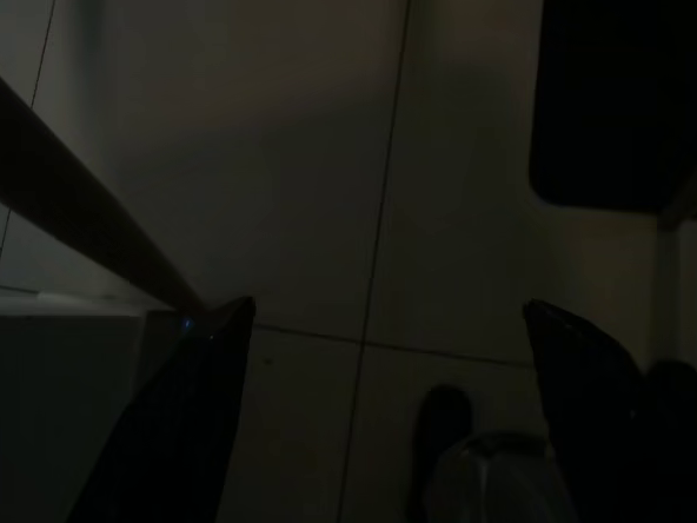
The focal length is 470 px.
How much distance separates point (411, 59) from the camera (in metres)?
0.67

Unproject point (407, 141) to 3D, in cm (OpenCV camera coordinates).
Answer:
(8.3, -16.7, 65.5)

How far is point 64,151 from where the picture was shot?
263 millimetres

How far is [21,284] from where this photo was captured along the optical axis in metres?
0.67

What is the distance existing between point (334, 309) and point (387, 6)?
0.44 m

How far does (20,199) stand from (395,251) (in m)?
0.46

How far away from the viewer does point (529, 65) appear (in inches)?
25.65

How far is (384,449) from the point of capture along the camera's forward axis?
60.7 centimetres

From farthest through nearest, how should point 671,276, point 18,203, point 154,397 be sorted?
point 671,276 > point 18,203 > point 154,397

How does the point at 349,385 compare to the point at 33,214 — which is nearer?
the point at 33,214

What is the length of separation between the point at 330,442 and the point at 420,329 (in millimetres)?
189

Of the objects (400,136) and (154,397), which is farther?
(400,136)

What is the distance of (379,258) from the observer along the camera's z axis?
2.093 ft

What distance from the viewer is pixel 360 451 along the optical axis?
609 millimetres

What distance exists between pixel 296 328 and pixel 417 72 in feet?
1.30

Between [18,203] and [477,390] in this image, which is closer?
[18,203]

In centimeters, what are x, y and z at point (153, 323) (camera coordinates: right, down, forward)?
(-23.7, 7.5, 57.4)

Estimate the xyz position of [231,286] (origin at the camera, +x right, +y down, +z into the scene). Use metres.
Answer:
(-0.161, 0.035, 0.648)

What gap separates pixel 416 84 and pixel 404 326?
340 millimetres

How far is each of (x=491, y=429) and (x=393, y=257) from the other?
25.4 centimetres

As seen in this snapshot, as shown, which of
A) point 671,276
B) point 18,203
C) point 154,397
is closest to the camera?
point 154,397

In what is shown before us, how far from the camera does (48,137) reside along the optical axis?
0.25 meters

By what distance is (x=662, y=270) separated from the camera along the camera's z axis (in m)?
0.60
